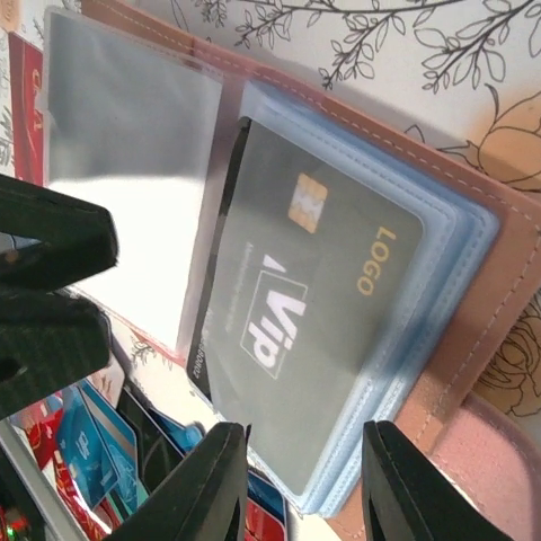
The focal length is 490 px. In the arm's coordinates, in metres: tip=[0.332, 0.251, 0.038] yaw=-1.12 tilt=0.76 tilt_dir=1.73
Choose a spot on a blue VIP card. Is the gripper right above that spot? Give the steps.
Blue VIP card: pixel (85, 451)
Spot straight below the gripper: (365, 412)
Error right in the picture ≈ -0.195 m
Error up in the picture ≈ -0.101 m
Picture right, in the arm's axes = (cos(yaw), sin(yaw)) = (cos(-1.12), sin(-1.12)) = (0.436, -0.900)
Picture up, in the arm's axes = (-sin(yaw), cos(yaw)) = (0.900, 0.436)
Move = error right × picture right + error up × picture up = -0.195 × (0.436, -0.900) + (-0.101) × (0.900, 0.436) = (-0.176, 0.131) m
Goal = tip + move = (0.332, 0.251) + (-0.176, 0.131) = (0.156, 0.382) m
Length of the move = √((-0.176)² + 0.131²) = 0.219 m
Lined up (within 0.02 m)? 0.219 ≥ 0.02, so no
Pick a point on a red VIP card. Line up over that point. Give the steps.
Red VIP card: pixel (25, 53)
Spot straight below the gripper: (365, 412)
Error right in the picture ≈ -0.199 m
Error up in the picture ≈ 0.104 m
Picture right, in the arm's axes = (cos(yaw), sin(yaw)) = (cos(-1.12), sin(-1.12)) = (0.436, -0.900)
Picture up, in the arm's axes = (-sin(yaw), cos(yaw)) = (0.900, 0.436)
Move = error right × picture right + error up × picture up = -0.199 × (0.436, -0.900) + 0.104 × (0.900, 0.436) = (0.007, 0.224) m
Goal = tip + move = (0.332, 0.251) + (0.007, 0.224) = (0.339, 0.475) m
Length of the move = √(0.007² + 0.224²) = 0.224 m
Lined up before the move (within 0.02 m)? 0.224 ≥ 0.02, so no
